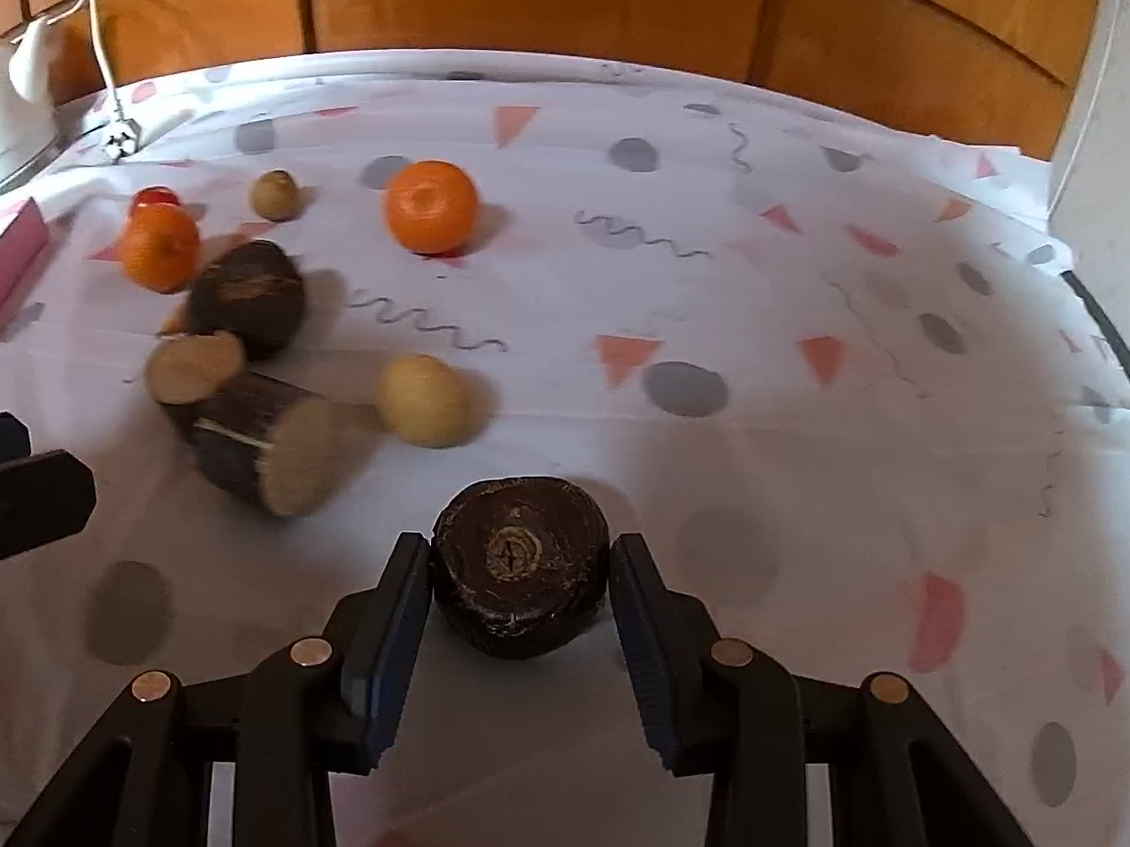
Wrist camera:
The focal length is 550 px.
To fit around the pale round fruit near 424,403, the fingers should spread 27 millimeters.
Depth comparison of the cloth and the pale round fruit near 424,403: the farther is the cloth.
